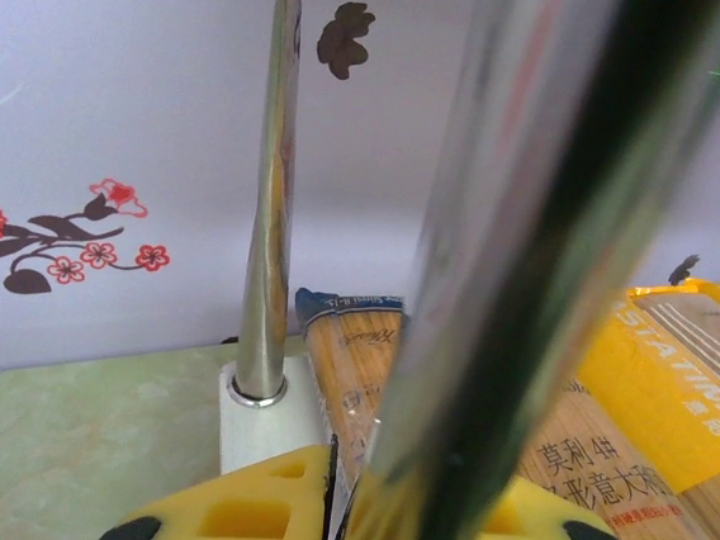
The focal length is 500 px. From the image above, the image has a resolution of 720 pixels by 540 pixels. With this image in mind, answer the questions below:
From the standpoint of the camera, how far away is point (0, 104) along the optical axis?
0.809ft

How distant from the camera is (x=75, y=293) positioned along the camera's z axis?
1.026 ft

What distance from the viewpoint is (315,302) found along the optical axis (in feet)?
0.963

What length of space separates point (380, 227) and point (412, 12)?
0.472ft

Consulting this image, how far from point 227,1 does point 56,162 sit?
12.8 cm

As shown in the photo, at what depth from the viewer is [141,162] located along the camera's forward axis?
0.286 m

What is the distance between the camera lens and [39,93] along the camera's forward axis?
0.820ft

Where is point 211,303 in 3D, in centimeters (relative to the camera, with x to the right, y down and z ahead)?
(-10.7, 2.4, 35.5)

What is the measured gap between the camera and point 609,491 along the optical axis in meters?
0.200

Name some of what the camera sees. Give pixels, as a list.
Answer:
- blurred leg (517, 266)

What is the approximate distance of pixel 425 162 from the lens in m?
0.355

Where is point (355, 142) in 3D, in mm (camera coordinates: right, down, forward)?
(-3, -83, 328)

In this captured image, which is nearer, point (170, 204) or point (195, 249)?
point (170, 204)

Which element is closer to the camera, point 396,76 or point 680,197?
point 396,76

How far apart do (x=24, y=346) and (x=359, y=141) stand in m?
0.257

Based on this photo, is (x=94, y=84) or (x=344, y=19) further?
(x=344, y=19)

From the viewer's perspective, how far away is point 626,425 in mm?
246

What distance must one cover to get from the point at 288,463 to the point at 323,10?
26.7 cm
